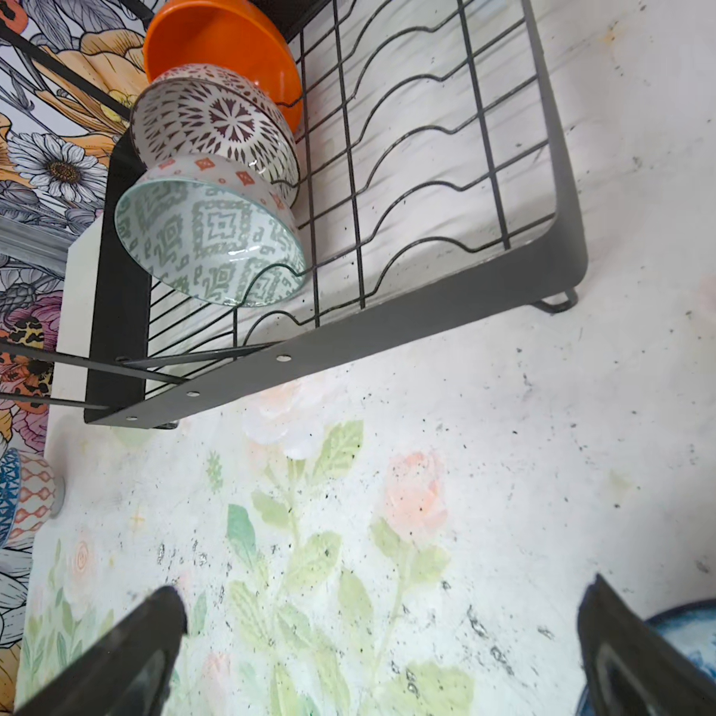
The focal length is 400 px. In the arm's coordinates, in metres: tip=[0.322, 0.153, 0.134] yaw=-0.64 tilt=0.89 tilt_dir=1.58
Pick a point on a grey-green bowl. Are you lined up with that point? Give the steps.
Grey-green bowl: at (214, 248)
Spot straight below the gripper: (529, 533)
Offset right in the image ≈ -0.209 m
Offset up in the image ≈ 0.185 m
Image right, in the arm's axes = (cos(yaw), sin(yaw)) = (cos(-0.64), sin(-0.64)) = (0.802, -0.597)
Image up, in the arm's axes = (-sin(yaw), cos(yaw)) = (0.597, 0.802)
Move = offset right × image right + offset up × image up = -0.209 × (0.802, -0.597) + 0.185 × (0.597, 0.802) = (-0.057, 0.273) m
Goal = tip + move = (0.322, 0.153) + (-0.057, 0.273) = (0.265, 0.426) m
Length of the move = √((-0.057)² + 0.273²) = 0.279 m
Lined up (within 0.02 m)? 0.279 ≥ 0.02, so no
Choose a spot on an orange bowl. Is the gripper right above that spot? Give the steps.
Orange bowl: at (226, 43)
Spot straight below the gripper: (529, 533)
Offset right in the image ≈ -0.166 m
Offset up in the image ≈ 0.310 m
Image right, in the arm's axes = (cos(yaw), sin(yaw)) = (cos(-0.64), sin(-0.64)) = (0.802, -0.597)
Image up, in the arm's axes = (-sin(yaw), cos(yaw)) = (0.597, 0.802)
Move = offset right × image right + offset up × image up = -0.166 × (0.802, -0.597) + 0.310 × (0.597, 0.802) = (0.052, 0.348) m
Goal = tip + move = (0.322, 0.153) + (0.052, 0.348) = (0.374, 0.501) m
Length of the move = √(0.052² + 0.348²) = 0.352 m
Lined up (within 0.02 m)? 0.352 ≥ 0.02, so no
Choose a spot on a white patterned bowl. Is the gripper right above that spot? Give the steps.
White patterned bowl: at (214, 118)
Spot straight below the gripper: (529, 533)
Offset right in the image ≈ -0.192 m
Offset up in the image ≈ 0.272 m
Image right, in the arm's axes = (cos(yaw), sin(yaw)) = (cos(-0.64), sin(-0.64)) = (0.802, -0.597)
Image up, in the arm's axes = (-sin(yaw), cos(yaw)) = (0.597, 0.802)
Move = offset right × image right + offset up × image up = -0.192 × (0.802, -0.597) + 0.272 × (0.597, 0.802) = (0.008, 0.333) m
Goal = tip + move = (0.322, 0.153) + (0.008, 0.333) = (0.330, 0.486) m
Length of the move = √(0.008² + 0.333²) = 0.333 m
Lined up (within 0.02 m)? 0.333 ≥ 0.02, so no
